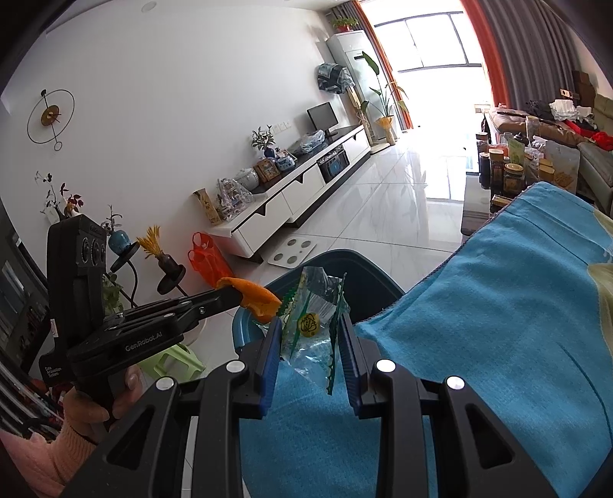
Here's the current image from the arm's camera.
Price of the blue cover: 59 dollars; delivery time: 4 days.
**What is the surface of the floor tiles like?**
Glossy and reflective

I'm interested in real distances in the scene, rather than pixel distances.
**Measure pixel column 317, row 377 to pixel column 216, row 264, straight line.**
about 147.2 centimeters

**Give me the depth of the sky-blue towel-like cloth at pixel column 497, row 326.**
about 10.9 centimeters

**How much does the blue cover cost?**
The blue cover costs 59 dollars.

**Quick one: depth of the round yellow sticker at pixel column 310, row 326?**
about 12.0 centimeters

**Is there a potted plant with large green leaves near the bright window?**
Yes, there is.

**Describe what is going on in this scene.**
A hand-held gripper with black jaws is holding a clear, crinkly plastic package above a dark tub and a blue cloth. Behind it is a bright living room with shiny floor tiles, a long low white cabinet against the wall and a cluttered seating area. Grey and orange curtains hang by a large window at the far end.

